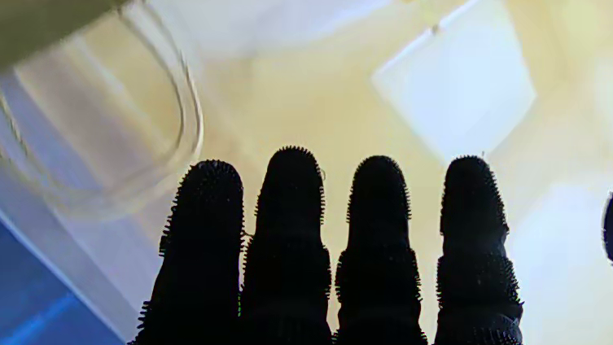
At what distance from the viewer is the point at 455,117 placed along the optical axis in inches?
20.30

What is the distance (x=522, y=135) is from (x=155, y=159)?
441mm

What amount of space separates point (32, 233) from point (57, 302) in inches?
2.25

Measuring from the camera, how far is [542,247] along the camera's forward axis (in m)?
0.572

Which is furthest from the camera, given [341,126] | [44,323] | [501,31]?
[501,31]

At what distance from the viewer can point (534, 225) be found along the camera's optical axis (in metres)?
0.567

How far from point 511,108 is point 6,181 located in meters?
0.532

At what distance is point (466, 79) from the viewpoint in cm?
52.3

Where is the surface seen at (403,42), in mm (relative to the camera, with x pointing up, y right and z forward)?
(149, 112, 495)

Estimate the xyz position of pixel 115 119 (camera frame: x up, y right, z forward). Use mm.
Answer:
(46, -159, 407)

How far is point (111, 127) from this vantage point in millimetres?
406

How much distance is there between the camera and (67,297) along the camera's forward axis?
1.289 feet

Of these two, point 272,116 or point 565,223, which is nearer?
point 272,116

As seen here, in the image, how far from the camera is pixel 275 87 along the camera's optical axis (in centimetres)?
45.1

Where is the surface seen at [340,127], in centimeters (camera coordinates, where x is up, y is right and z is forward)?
(4.8, 3.7, 46.7)

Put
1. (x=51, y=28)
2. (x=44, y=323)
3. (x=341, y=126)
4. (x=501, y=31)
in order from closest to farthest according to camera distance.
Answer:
(x=51, y=28)
(x=44, y=323)
(x=341, y=126)
(x=501, y=31)

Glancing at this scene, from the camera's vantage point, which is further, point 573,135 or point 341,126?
point 573,135

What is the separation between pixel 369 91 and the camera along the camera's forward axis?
0.478 metres

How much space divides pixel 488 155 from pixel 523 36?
17.6 centimetres

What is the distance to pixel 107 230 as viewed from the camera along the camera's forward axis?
0.400 meters

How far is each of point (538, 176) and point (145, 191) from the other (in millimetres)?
478

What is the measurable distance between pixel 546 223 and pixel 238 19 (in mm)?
470

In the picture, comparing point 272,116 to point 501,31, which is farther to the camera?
point 501,31
